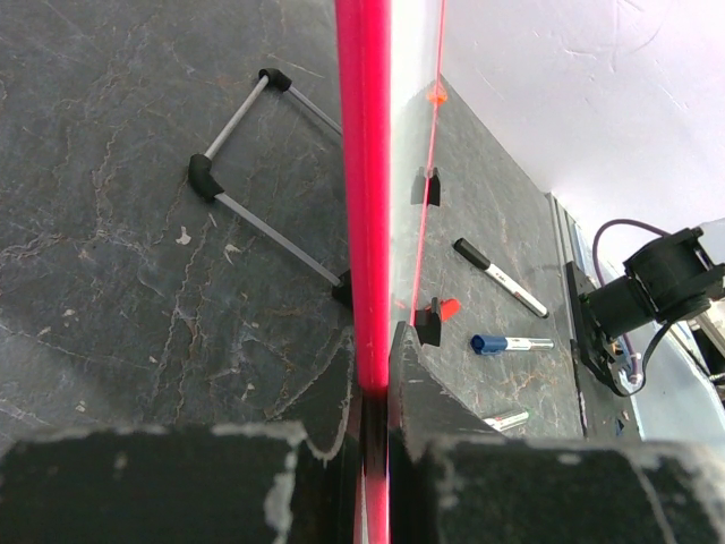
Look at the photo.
The camera depth at the surface at (192, 387) is 0.194 metres.
The surface at (658, 161) sits 0.764 metres from the camera.
The distance from the camera to the surface at (427, 280) comes out to 0.371 metres.
